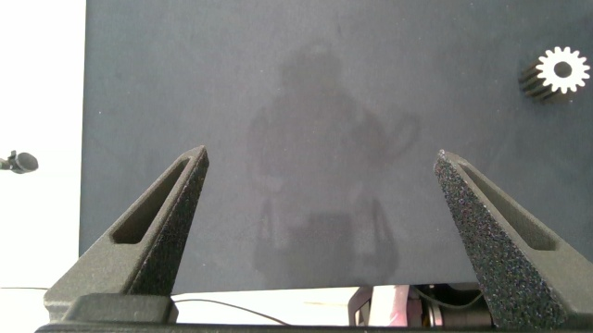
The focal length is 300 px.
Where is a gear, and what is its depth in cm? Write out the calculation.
Location: (550, 79)
Endpoints: (539, 58), (571, 93)
Apparent size = sqrt((571 - 539)^2 + (93 - 58)^2) = 47 px
Actual size: about 4.0 cm
Distance = focal length * actual size / apparent size = 300 * 4.0 / 47 = 25.5 cm
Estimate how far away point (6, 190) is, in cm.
31.8
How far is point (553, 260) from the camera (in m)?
0.07
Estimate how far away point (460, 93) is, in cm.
28.7
